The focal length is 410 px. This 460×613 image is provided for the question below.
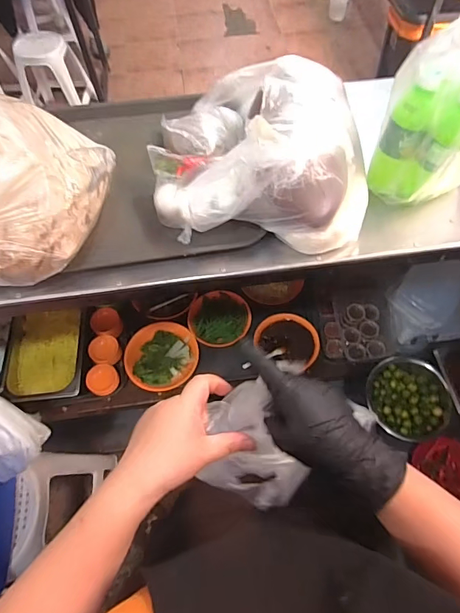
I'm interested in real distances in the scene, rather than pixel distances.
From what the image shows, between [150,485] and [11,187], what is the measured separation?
0.35 meters

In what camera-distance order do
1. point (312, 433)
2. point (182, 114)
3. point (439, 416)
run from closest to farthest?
point (312, 433) < point (182, 114) < point (439, 416)

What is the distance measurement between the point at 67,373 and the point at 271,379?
72.4cm

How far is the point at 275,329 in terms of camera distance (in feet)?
3.36

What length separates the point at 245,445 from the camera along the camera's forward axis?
1.345 feet

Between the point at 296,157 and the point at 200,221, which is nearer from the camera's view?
the point at 296,157

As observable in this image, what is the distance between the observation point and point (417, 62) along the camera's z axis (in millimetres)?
499

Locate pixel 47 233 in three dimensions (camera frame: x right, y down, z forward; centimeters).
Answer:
(-20.9, -8.4, 47.6)

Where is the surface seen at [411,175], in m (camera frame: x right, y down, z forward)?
(0.267, -0.192, 0.582)

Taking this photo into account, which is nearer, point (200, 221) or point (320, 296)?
point (200, 221)

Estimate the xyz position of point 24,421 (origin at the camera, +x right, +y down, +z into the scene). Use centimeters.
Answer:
(-38.2, 21.5, 77.7)

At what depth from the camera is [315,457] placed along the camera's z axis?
36.3 centimetres

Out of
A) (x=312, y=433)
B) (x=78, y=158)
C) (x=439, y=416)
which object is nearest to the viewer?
(x=312, y=433)

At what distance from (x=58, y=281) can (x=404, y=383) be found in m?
0.80

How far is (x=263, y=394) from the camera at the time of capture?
16.51 inches

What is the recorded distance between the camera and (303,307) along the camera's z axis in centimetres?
106.3

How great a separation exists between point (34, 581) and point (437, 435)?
830mm

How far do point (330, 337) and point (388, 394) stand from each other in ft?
0.61

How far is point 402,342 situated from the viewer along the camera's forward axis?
928 millimetres

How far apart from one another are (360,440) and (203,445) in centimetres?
14.7

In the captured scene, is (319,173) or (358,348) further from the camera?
(358,348)

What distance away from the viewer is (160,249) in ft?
1.92

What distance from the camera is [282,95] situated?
0.50m
